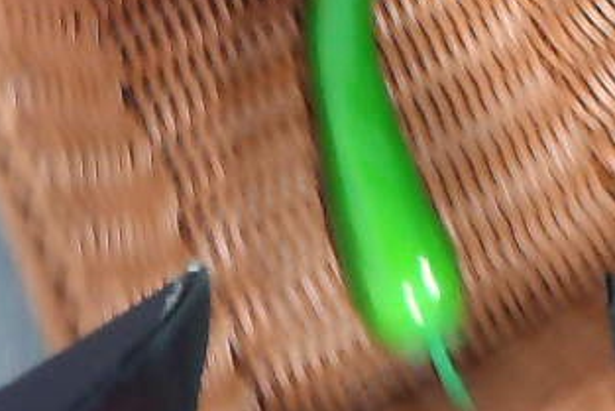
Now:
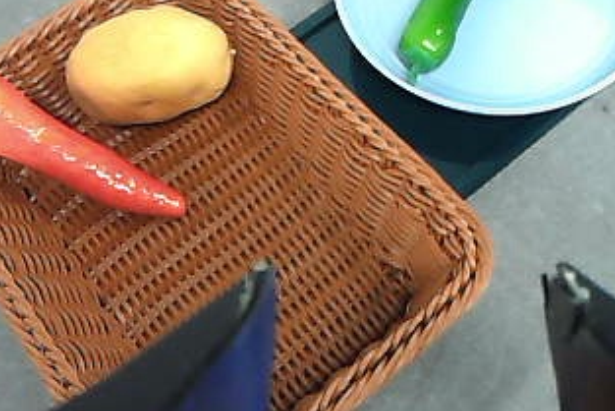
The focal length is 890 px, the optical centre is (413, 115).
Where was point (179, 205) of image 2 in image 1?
out of view
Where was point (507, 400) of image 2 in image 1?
out of view
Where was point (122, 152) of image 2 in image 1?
out of view
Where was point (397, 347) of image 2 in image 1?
out of view
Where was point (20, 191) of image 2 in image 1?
out of view
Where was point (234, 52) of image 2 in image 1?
out of view
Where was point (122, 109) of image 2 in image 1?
out of view
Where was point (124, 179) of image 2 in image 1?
out of view
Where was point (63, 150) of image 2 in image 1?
out of view
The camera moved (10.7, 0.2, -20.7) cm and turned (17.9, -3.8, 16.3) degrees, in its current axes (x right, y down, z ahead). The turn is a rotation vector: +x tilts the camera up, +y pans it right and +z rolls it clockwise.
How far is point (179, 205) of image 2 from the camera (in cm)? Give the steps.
In image 1: out of view, so can't triangulate
Depth by eye ≈ 48.7 cm
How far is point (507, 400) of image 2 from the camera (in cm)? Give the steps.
In image 1: out of view, so can't triangulate
Depth by eye ≈ 44.1 cm
